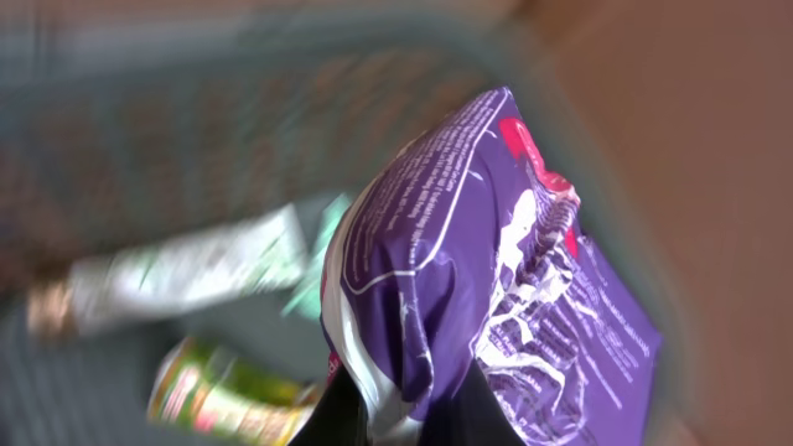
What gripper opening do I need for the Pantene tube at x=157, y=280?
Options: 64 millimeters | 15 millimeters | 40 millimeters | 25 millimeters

64 millimeters

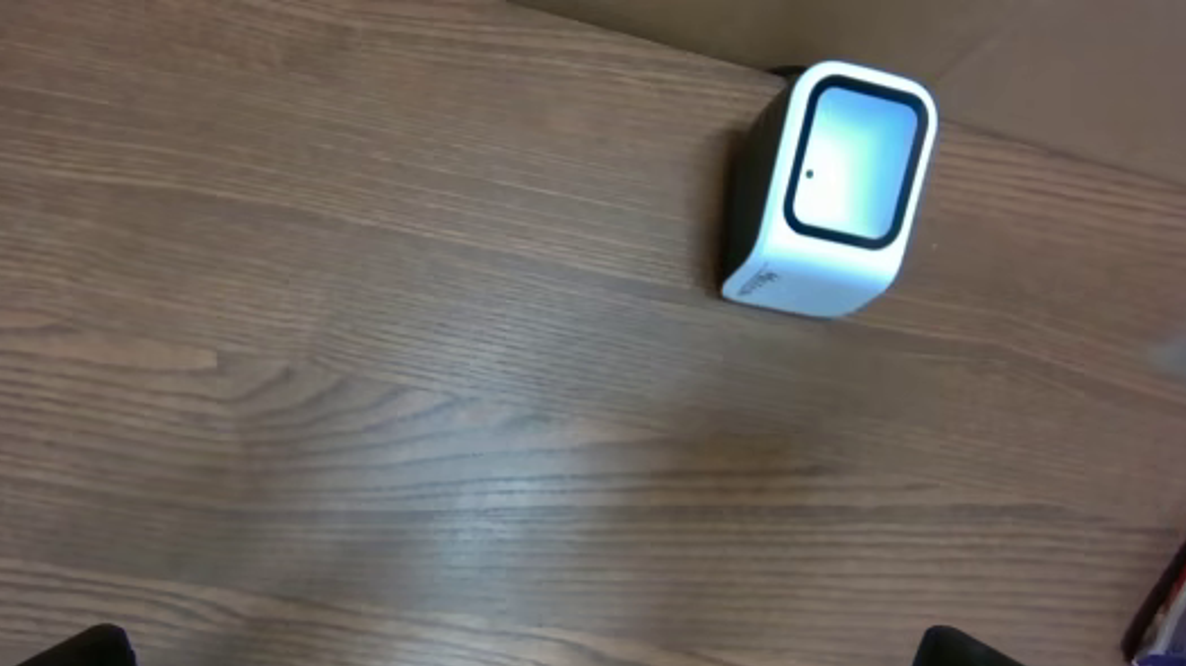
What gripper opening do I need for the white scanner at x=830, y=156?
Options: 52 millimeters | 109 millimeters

109 millimeters

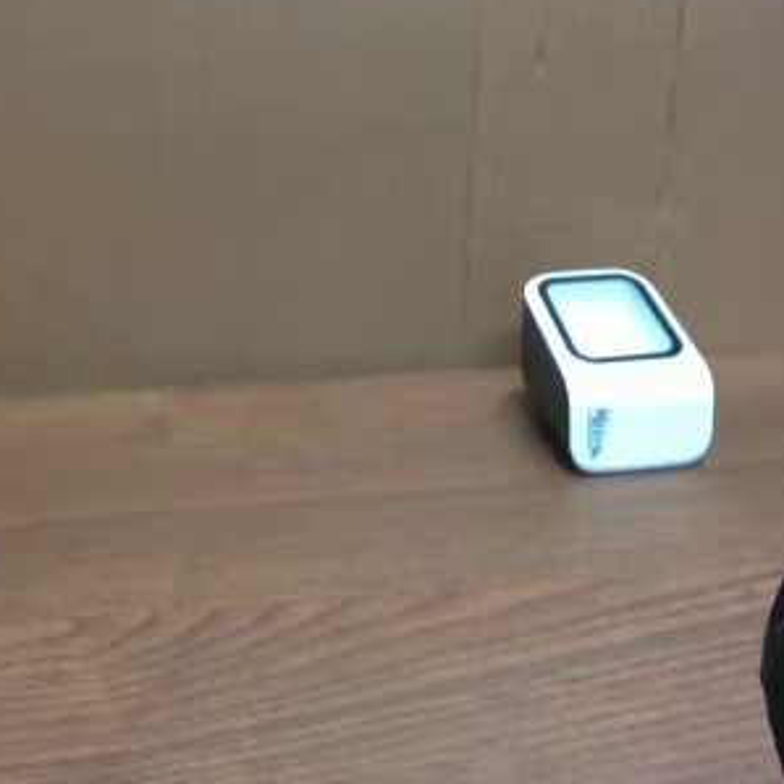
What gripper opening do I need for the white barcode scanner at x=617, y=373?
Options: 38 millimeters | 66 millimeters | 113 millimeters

113 millimeters

